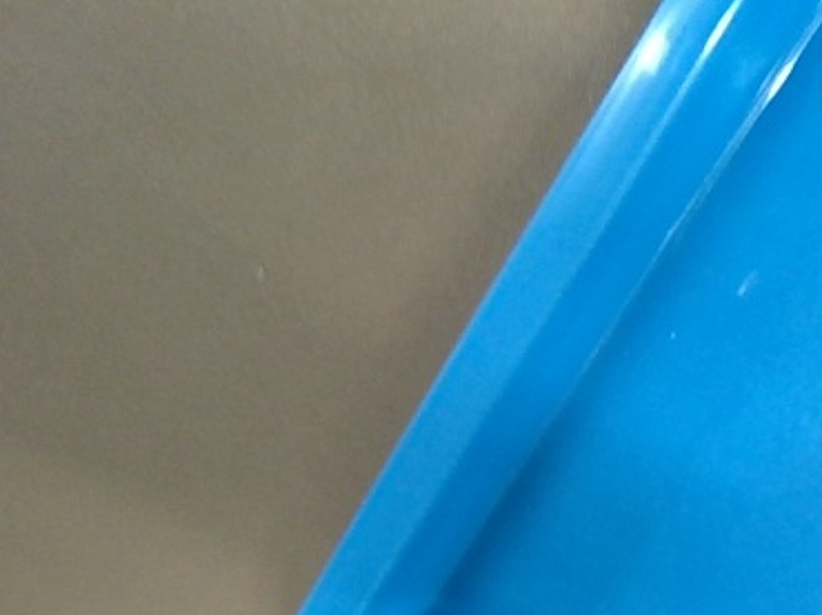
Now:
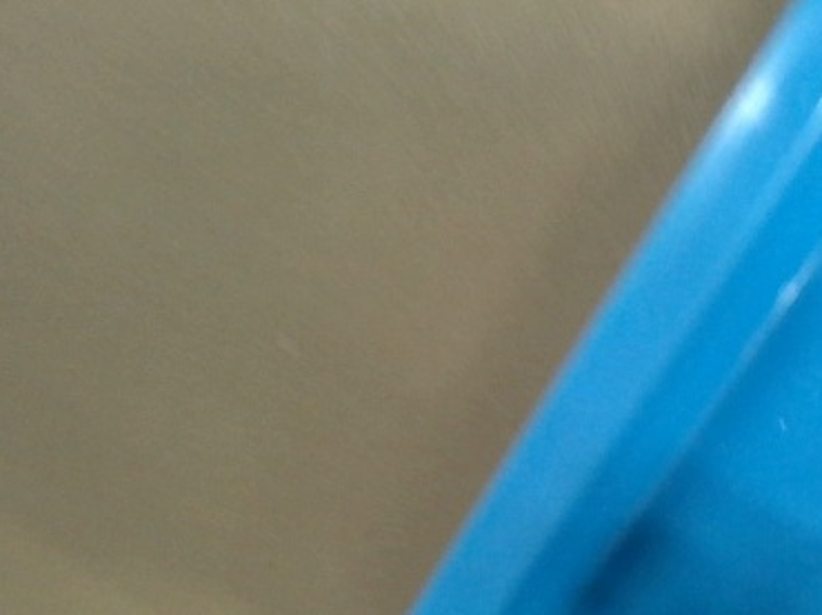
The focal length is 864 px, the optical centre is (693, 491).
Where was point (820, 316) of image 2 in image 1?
[700, 245]
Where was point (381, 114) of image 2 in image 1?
[335, 76]
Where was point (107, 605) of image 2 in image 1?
[90, 508]
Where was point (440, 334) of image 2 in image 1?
[389, 263]
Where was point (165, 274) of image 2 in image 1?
[144, 212]
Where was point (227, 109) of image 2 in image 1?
[200, 69]
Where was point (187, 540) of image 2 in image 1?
[165, 448]
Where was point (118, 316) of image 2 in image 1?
[101, 249]
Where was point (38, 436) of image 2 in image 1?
[25, 357]
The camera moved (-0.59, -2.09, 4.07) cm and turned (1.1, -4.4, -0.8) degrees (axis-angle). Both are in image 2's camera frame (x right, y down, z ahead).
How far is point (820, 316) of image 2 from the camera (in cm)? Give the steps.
Same point in image 1: (700, 245)
Lens distortion: small
With the camera's turn undone = (700, 245) rotated by (-1.1, 4.4, 0.8) degrees = (770, 263)
Parallax in y = 263 - 316 = -53 px
Pixels from centre = 263 - 491 = -228 px
Depth = (focal length * move down - pixels from centre * move ahead) / parallax = (864 * (-2.09) - (-228) * 4.07) / (-53) = (-1805.76 - (-927.96)) / (-53) = -877.8 / (-53) = 16.6 cm
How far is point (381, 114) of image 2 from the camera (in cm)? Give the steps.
Same point in image 1: (335, 76)
Lens distortion: small
With the camera's turn undone = (335, 76) rotated by (-1.1, 4.4, 0.8) degrees = (419, 103)
Parallax in x = 419 - 381 = 38 px
Pixels from centre = 419 - 693 = -274 px
Depth = (focal length * move right - pixels from centre * move ahead) / parallax = (864 * (-0.59) - (-274) * 4.07) / 38 = (-509.76 - (-1115.18)) / 38 = 605.42 / 38 = 15.9 cm
